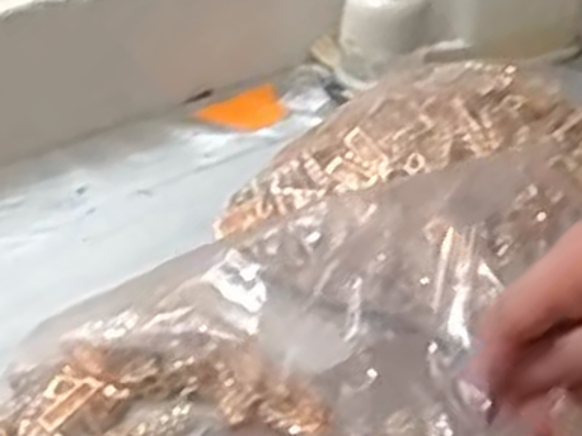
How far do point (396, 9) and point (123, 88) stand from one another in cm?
24.9

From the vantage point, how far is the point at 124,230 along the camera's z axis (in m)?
0.726

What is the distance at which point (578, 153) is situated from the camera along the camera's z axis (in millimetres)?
691

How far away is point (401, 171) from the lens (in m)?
0.628

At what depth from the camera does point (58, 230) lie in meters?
0.726

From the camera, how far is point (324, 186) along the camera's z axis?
0.652 m

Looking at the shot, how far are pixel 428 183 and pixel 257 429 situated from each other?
169 mm

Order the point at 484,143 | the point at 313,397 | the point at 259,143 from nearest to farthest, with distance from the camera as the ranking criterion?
the point at 313,397 < the point at 484,143 < the point at 259,143

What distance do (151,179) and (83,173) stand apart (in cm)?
5.3

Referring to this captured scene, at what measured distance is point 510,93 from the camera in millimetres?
713

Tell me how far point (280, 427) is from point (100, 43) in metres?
0.455

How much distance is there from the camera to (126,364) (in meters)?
0.592

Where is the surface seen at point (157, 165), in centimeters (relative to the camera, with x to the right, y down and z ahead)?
(-9.7, -3.8, 78.5)

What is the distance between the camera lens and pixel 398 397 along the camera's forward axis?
1.875 ft

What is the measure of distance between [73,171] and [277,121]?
0.166 meters

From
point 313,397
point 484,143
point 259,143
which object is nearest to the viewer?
point 313,397

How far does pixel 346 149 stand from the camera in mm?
660

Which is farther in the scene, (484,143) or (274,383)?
(484,143)

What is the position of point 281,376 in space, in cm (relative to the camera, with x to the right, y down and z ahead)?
(-0.5, 8.5, 58.5)

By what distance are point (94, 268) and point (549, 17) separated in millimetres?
434

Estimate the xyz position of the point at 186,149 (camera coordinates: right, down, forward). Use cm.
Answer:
(-7.8, -5.1, 80.7)
